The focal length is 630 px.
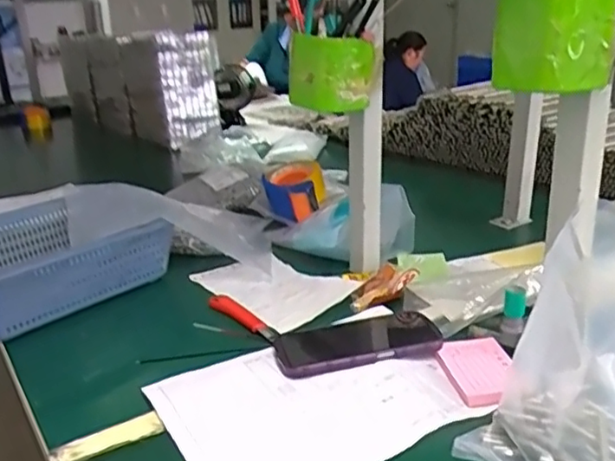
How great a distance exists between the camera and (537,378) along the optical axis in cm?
49.4

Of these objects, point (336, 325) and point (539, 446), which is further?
point (336, 325)

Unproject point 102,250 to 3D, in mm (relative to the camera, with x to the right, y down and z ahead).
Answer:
(-255, 25, 782)

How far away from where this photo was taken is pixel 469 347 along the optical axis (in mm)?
662

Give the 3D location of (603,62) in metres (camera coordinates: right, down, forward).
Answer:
(0.236, -0.134, 0.501)

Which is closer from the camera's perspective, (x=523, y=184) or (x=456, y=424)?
(x=456, y=424)

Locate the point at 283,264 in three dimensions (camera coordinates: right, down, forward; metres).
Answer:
(-0.035, 0.050, 0.913)

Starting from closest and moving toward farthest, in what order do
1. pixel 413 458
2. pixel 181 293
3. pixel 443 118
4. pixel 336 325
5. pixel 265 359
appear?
pixel 413 458 < pixel 265 359 < pixel 336 325 < pixel 181 293 < pixel 443 118

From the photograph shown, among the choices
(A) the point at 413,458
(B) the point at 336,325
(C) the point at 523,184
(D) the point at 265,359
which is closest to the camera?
(A) the point at 413,458

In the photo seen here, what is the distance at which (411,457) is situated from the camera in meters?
0.512

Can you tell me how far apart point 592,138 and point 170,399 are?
1.511 ft

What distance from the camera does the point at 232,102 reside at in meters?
2.251

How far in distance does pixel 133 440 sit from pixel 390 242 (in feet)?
1.580

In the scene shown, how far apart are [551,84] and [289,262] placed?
1.681 feet

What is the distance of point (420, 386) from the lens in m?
0.596

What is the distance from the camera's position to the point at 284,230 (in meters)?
1.050

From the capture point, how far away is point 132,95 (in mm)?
2116

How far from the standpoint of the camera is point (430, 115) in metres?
1.484

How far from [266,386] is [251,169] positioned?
70.7 cm

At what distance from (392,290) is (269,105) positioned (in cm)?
175.8

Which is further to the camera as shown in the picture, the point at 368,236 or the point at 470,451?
the point at 368,236

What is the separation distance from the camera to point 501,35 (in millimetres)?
506

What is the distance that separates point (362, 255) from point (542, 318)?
401mm
